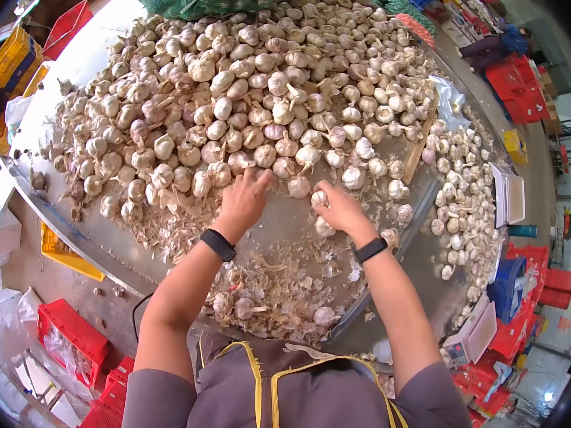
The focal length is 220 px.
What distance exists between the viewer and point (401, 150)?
61.0cm

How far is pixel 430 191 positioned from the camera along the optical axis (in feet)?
1.989

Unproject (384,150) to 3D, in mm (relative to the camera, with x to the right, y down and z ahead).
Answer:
(295, -189, 594)

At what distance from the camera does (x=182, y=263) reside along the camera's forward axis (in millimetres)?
321

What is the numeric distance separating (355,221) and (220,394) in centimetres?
34.7

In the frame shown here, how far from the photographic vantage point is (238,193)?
404 millimetres

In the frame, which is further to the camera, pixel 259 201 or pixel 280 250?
pixel 280 250

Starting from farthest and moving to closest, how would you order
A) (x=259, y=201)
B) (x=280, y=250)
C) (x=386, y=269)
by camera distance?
1. (x=280, y=250)
2. (x=259, y=201)
3. (x=386, y=269)

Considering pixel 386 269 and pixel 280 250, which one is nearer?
pixel 386 269

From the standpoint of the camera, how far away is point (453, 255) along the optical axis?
0.632m

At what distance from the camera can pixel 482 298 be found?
2.209 feet

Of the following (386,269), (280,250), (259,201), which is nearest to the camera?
(386,269)

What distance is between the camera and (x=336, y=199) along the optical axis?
438mm

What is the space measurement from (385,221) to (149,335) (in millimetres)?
605

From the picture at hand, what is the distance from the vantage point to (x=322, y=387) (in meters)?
0.205

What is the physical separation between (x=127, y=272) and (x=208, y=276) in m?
0.291

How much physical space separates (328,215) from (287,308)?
254 millimetres

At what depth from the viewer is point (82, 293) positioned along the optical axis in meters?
1.113

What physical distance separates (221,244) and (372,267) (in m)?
0.265

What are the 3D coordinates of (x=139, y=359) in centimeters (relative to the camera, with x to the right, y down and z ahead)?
(-19.6, 19.5, 20.1)

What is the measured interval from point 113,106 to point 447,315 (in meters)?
1.435

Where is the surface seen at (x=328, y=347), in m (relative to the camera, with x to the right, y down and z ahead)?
(0.125, 0.383, 0.546)
